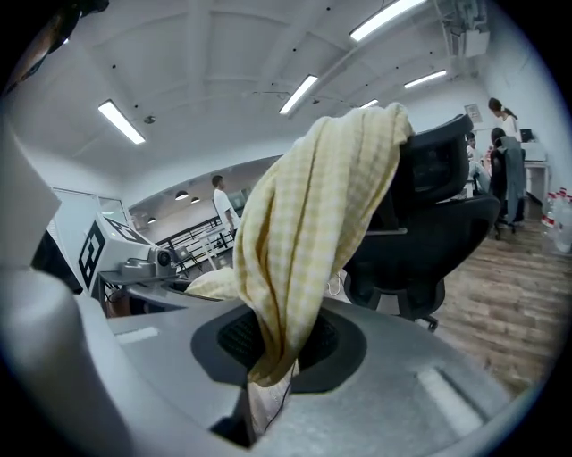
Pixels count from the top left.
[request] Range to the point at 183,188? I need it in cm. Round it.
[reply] 389 cm
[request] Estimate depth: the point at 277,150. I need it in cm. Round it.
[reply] 371 cm
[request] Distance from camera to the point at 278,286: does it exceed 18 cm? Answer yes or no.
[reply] No
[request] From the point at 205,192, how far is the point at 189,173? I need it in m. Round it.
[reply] 1.77 m
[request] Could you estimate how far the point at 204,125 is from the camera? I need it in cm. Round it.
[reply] 263 cm
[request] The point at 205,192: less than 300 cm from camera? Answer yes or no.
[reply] No
